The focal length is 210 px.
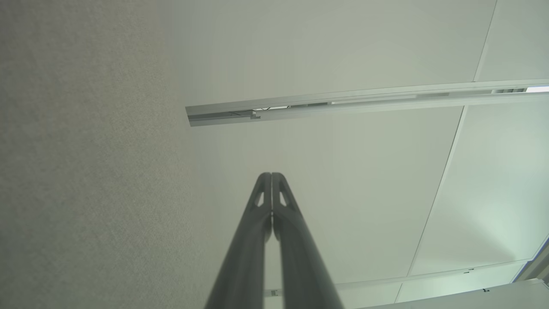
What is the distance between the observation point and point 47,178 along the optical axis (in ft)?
0.43

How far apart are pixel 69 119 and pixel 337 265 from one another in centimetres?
119.1

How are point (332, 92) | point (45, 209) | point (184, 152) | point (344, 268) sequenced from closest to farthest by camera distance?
point (45, 209) → point (184, 152) → point (332, 92) → point (344, 268)

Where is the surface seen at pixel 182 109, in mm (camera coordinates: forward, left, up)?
(395, 175, 97)

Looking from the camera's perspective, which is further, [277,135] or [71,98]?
[277,135]

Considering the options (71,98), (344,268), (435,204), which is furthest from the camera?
(344,268)

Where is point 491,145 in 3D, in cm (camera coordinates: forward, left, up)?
(83.4, -89.7, 6.0)

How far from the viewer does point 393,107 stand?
0.74 metres

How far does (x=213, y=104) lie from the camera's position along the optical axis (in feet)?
2.32

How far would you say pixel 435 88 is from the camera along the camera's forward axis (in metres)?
0.72

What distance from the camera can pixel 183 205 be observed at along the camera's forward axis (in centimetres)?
32.9

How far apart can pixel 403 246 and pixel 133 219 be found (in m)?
1.22

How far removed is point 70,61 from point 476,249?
5.513 feet

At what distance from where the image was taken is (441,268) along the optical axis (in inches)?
45.39

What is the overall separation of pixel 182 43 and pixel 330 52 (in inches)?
17.77

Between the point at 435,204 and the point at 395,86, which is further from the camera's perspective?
the point at 435,204

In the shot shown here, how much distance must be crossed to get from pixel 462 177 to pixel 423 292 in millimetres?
814

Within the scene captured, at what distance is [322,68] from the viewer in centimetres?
67.6

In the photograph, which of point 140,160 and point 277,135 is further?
point 277,135

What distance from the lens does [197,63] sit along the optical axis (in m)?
0.65

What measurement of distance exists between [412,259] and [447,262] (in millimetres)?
235

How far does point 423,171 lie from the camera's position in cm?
86.8

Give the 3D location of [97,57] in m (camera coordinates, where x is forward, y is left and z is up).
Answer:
(0.182, 0.160, 0.093)
